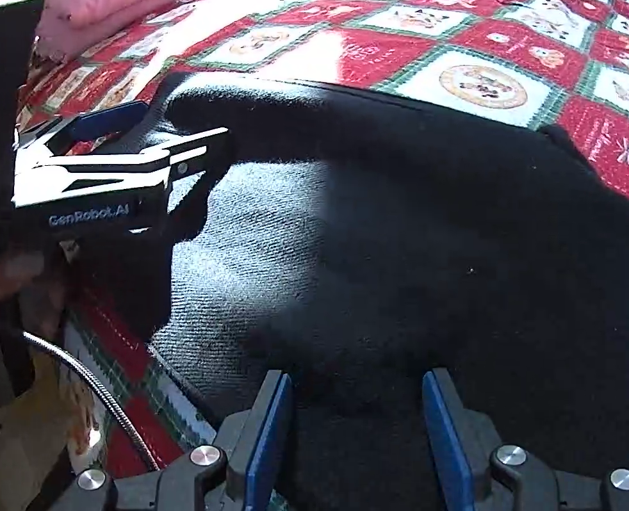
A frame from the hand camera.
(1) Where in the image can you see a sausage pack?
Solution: I can't spot any sausage pack.
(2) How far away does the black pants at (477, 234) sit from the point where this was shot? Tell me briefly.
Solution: I'd say 127 millimetres.
